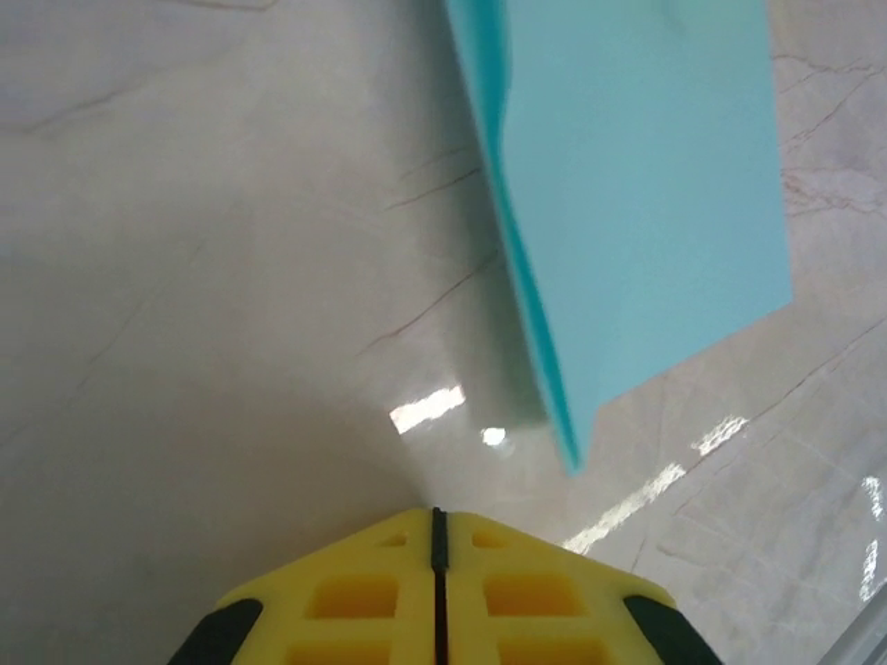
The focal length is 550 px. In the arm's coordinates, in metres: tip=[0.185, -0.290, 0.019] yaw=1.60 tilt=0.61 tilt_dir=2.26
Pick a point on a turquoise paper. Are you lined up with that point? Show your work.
Turquoise paper: at (627, 123)
Where the gripper would land, going straight down: (433, 534)
Gap right in the image ≈ 0.041 m
Gap up in the image ≈ 0.074 m
Image right, in the arm's axes = (cos(yaw), sin(yaw)) = (cos(1.60), sin(1.60)) = (-0.029, 1.000)
Image up, in the arm's axes = (-sin(yaw), cos(yaw)) = (-1.000, -0.029)
Move = gap right × image right + gap up × image up = 0.041 × (-0.029, 1.000) + 0.074 × (-1.000, -0.029) = (-0.075, 0.039) m
New position = tip + move = (0.185, -0.290) + (-0.075, 0.039) = (0.110, -0.251) m
Length of the move = √((-0.075)² + 0.039²) = 0.085 m
Lined up (within 0.02 m)? 0.085 ≥ 0.02, so no
